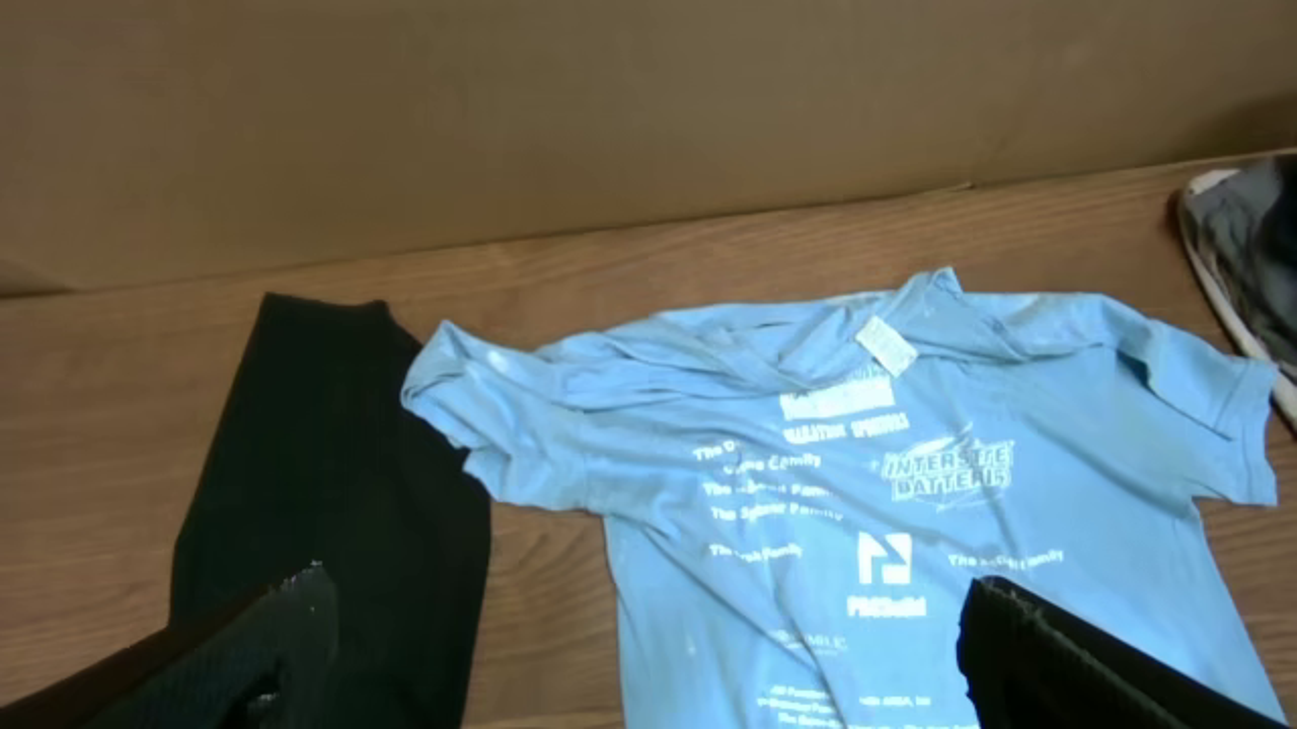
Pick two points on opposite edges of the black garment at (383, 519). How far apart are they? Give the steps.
Actual size ≈ 22.6 cm
Edge pixels: (200, 489), (490, 537)
Size in pixels = √((490 - 200)² + (537 - 489)²) = 294 px
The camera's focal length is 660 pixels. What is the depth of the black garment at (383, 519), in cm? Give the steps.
Distance from the camera = focal length · actual size / size in pixels = 660 · 22.6 / 294 = 50.7 cm
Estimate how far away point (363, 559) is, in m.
0.475
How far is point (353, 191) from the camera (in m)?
0.495
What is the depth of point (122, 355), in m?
0.542
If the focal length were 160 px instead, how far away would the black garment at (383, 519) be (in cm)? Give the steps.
Distance from the camera = focal length · actual size / size in pixels = 160 · 22.6 / 294 = 12.3 cm
